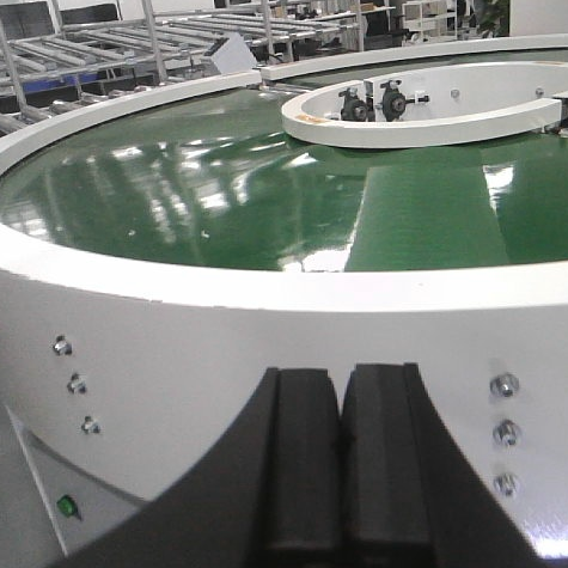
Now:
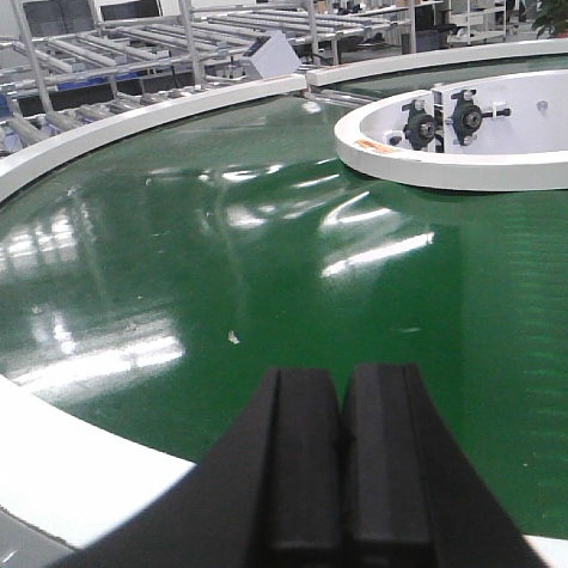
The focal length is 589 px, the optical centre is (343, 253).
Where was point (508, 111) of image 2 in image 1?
[427, 98]
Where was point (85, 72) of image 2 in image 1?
[56, 71]
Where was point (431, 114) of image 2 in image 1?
[363, 100]
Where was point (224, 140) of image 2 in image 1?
[189, 123]
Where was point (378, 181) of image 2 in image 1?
[314, 145]
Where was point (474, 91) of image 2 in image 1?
[399, 81]
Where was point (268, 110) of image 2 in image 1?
[228, 100]
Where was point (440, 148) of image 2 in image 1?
hidden
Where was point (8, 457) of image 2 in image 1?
[73, 271]
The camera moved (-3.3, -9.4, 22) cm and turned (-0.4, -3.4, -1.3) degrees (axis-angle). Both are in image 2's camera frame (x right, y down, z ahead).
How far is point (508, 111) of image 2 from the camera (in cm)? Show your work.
In image 1: (427, 98)
Lens distortion: small
Corrected for the turn = (427, 98) rotated by (0.4, 3.4, 1.3) degrees = (467, 94)
Disparity in x = 467 - 508 = -41 px
Pixels from centre = 467 - 343 = 124 px
Depth = (focal length · move right - pixels from centre · move ahead) / disparity = (589 · (-3.3) - 124 · 22) / (-41) = (-1943.7 - 2728) / (-41) = -4671.7 / (-41) = 113.9 cm
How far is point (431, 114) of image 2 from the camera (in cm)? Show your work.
In image 1: (363, 100)
Lens distortion: small
Corrected for the turn = (363, 100) rotated by (0.4, 3.4, 1.3) degrees = (402, 96)
Disparity in x = 402 - 431 = -29 px
Pixels from centre = 402 - 343 = 59 px
Depth = (focal length · move right - pixels from centre · move ahead) / disparity = (589 · (-3.3) - 59 · 22) / (-29) = (-1943.7 - 1298) / (-29) = -3241.7 / (-29) = 111.8 cm
